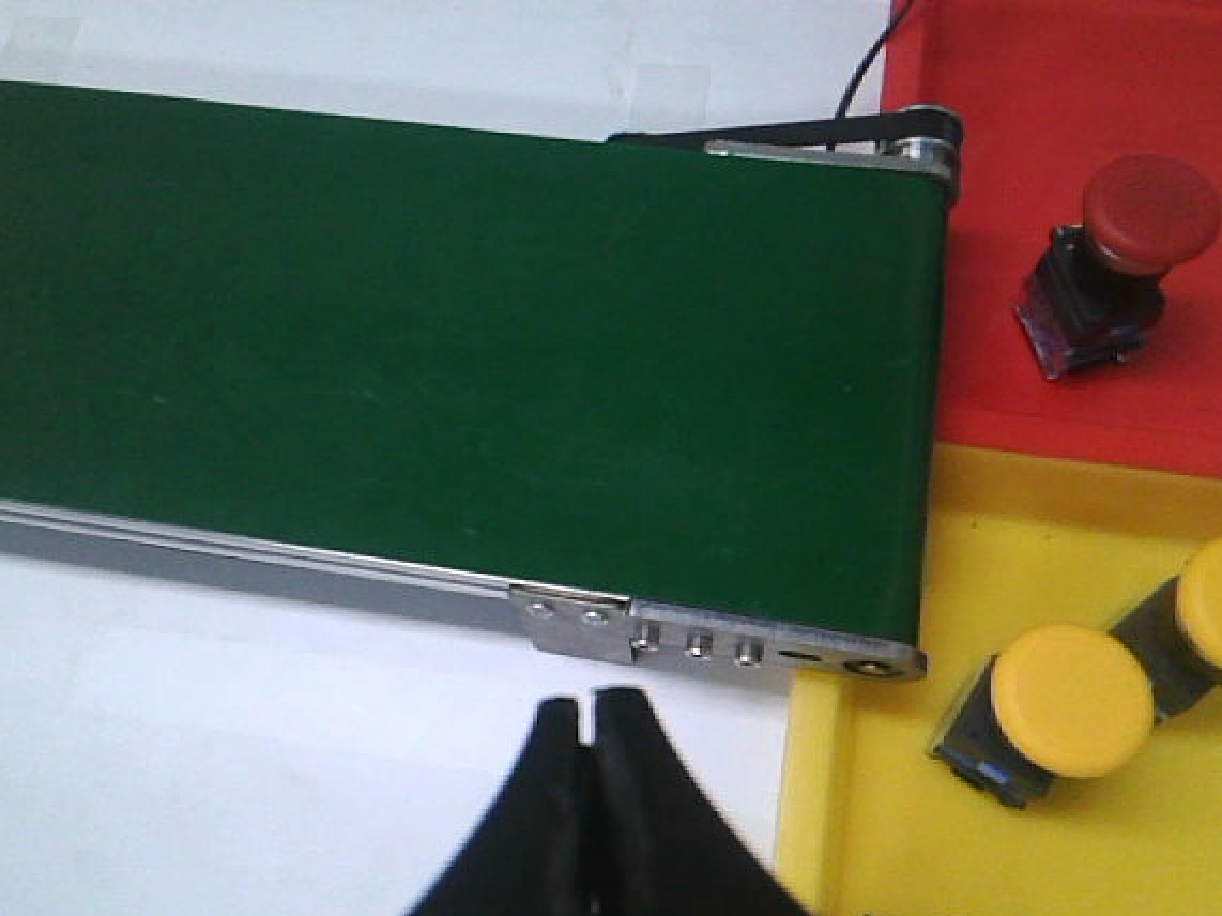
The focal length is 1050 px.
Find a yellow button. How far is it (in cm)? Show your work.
Pixel: (1068, 685)
Opposite edges: (1020, 750), (1123, 647)
Span in the image = √((1123 − 1020)² + (750 − 647)²) = 146 px
True span ≈ 3.7 cm
Distance = focal length × true span ÷ span in the image = 1050 × 3.7 ÷ 146 = 26.6 cm
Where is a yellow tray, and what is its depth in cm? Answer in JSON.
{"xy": [1131, 878], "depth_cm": 31.5}
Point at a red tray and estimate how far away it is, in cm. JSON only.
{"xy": [1058, 86], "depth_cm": 42.4}
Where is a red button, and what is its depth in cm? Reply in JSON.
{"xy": [1150, 204], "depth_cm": 31.3}
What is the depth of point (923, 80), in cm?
39.4
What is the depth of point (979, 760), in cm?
30.3
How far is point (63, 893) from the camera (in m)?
0.338
